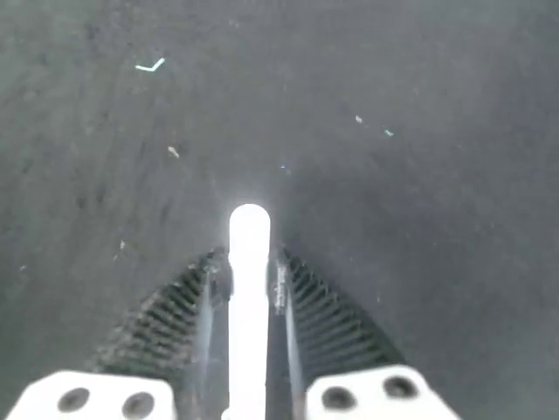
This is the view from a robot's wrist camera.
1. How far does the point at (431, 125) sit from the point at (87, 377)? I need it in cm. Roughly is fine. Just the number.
12
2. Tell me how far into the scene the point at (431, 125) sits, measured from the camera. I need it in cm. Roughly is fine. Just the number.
14
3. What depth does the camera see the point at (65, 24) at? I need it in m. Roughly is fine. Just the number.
0.12
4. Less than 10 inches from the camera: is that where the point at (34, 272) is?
Yep
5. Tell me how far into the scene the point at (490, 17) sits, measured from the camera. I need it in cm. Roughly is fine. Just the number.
13
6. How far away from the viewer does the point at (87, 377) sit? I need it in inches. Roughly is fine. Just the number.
3
